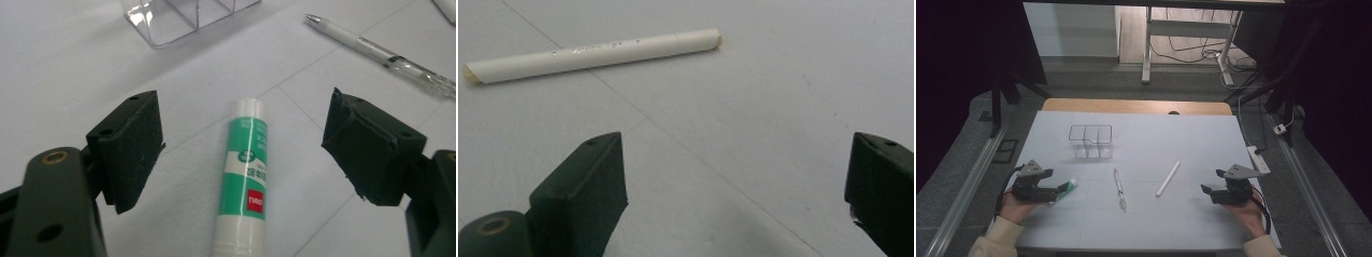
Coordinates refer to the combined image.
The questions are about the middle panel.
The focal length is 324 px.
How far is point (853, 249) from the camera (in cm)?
13.8
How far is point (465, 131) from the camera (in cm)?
16.4
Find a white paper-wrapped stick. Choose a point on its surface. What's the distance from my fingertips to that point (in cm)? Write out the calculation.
Where the fingertips would meet: pixel (732, 153), depth ≈ 11.2 cm
White paper-wrapped stick: pixel (592, 52), depth ≈ 18.7 cm
Forward = object depth - fingertip depth = 18.7 - 11.2 = 7.5 cm
Right of the fingertips ≈ -7.5 cm
Down from the fingertips ≈ -5.4 cm
Total distance = √(forward² + right² + down²) = √(7.5² + (-7.5)² + (-5.4)²) = 11.9 cm
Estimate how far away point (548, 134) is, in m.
0.165
